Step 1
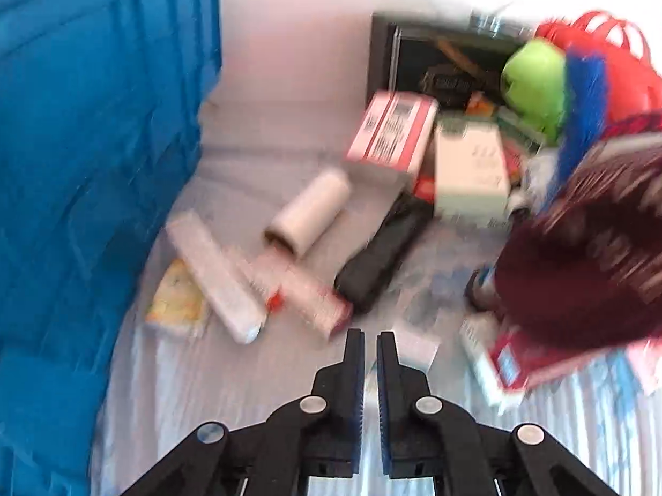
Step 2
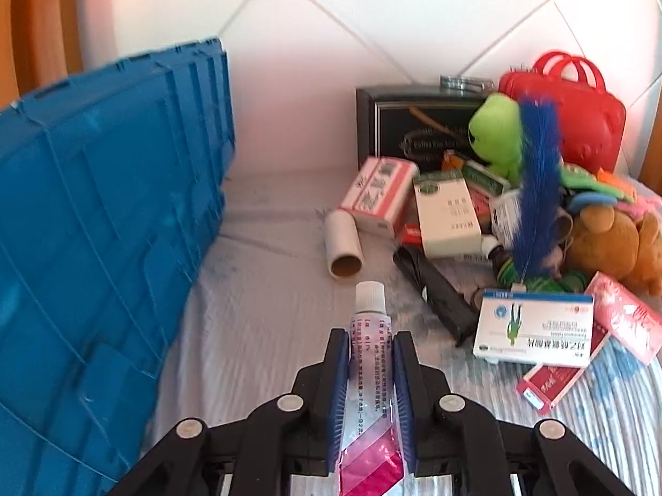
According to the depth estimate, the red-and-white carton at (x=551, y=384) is 26.1 cm from the camera.
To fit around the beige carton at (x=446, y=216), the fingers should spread 7.5 cm.
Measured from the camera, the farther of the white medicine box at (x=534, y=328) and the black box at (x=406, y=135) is the black box.
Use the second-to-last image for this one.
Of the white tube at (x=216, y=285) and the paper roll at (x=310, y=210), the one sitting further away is the paper roll.
